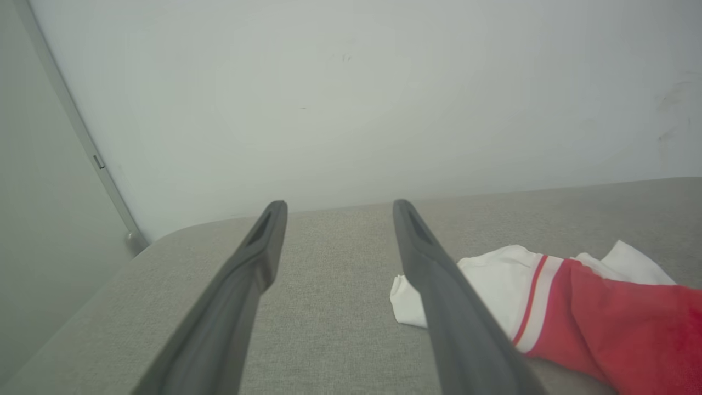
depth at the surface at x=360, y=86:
587 millimeters
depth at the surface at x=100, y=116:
623 millimeters
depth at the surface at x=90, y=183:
628 millimeters
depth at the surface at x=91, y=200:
630 millimeters
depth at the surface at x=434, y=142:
632 millimeters
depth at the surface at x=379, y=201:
697 millimeters
